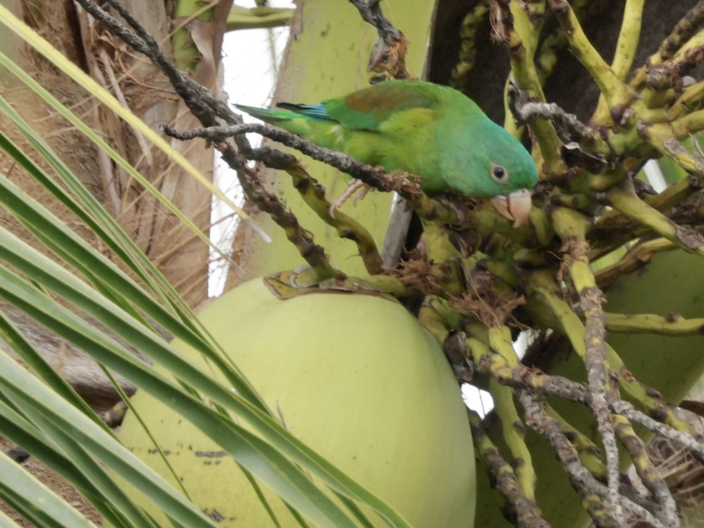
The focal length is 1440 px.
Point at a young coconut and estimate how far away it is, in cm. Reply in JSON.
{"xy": [326, 407], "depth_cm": 81.0}
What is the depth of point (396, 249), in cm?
99.0
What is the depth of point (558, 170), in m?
0.879
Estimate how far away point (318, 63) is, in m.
1.055
